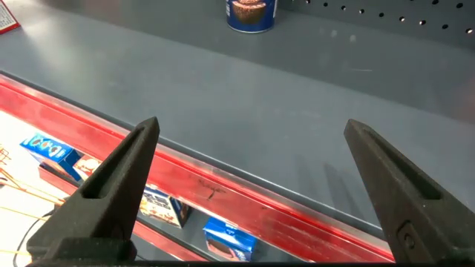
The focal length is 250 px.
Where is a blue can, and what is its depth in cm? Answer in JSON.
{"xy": [251, 13], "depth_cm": 27.7}
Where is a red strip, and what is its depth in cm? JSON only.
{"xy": [283, 223], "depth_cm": 16.7}
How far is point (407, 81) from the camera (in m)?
0.236
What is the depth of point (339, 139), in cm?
19.4
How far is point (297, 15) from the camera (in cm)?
31.6
